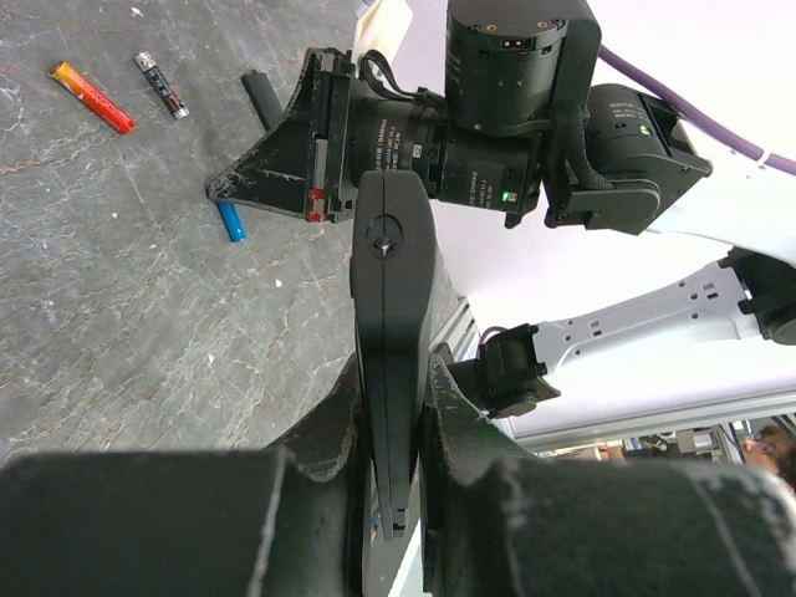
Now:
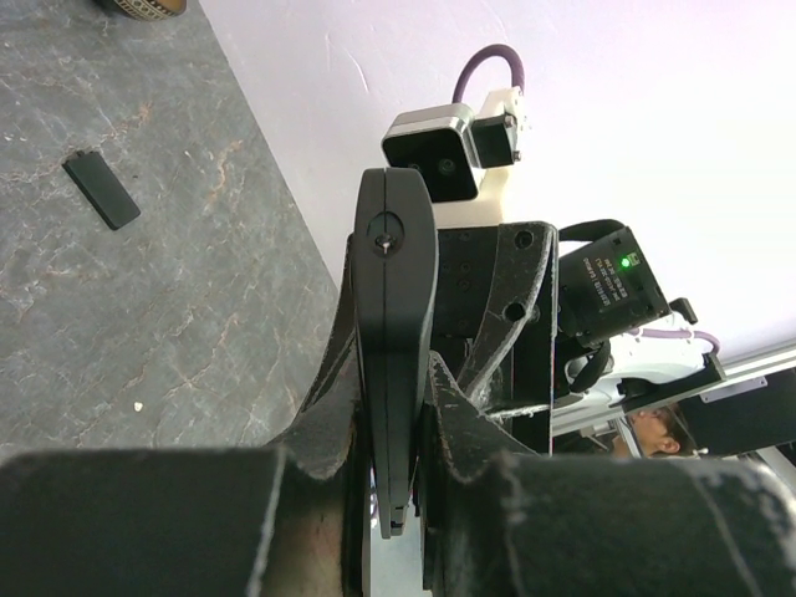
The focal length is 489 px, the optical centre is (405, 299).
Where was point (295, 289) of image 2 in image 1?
hidden
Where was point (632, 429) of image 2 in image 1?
[742, 454]
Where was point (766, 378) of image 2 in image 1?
out of view
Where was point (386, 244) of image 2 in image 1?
moved
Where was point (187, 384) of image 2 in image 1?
[315, 282]
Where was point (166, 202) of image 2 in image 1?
hidden
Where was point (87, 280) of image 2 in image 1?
hidden
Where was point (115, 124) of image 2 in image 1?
[278, 59]
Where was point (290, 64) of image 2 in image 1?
[421, 41]
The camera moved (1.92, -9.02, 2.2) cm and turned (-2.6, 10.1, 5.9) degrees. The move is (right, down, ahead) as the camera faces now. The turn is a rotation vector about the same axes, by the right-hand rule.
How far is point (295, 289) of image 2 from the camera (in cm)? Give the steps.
Match in image 1: hidden, so can't triangulate
Depth by eye ≈ 64.3 cm
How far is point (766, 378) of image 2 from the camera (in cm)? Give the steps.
Match in image 1: out of view, so can't triangulate
Depth by eye ≈ 90.9 cm
